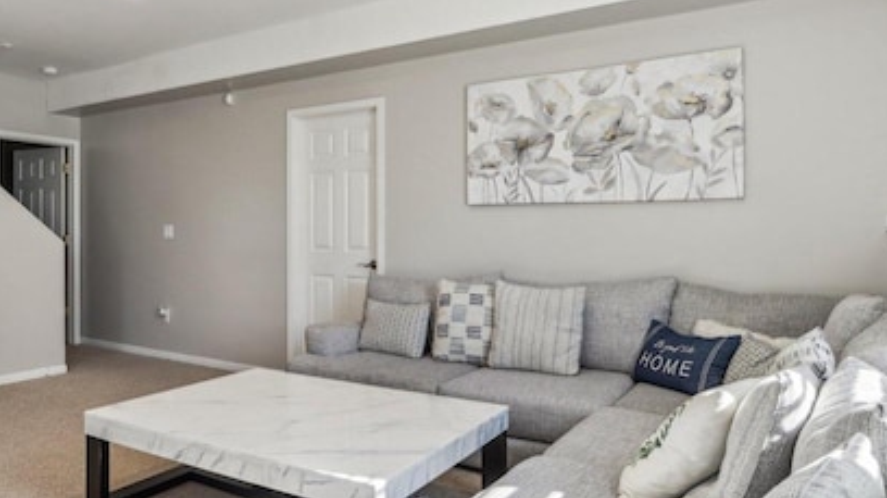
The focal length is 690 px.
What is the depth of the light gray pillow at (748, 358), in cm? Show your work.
Edge pixels: (750, 333), (727, 384)
Real span ≈ 22.3 cm
Span in pixels = sqrt((750 - 727)^2 + (384 - 333)^2) = 56 px
Depth = focal length * real span / span in pixels = 690 * 22.3 / 56 = 274.8 cm
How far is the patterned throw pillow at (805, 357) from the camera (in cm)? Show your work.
Edge pixels: (774, 359), (836, 359)
Real span ≈ 17.5 cm
Span in pixels = 836 - 774 = 62 px
Depth = focal length * real span / span in pixels = 690 * 17.5 / 62 = 194.8 cm
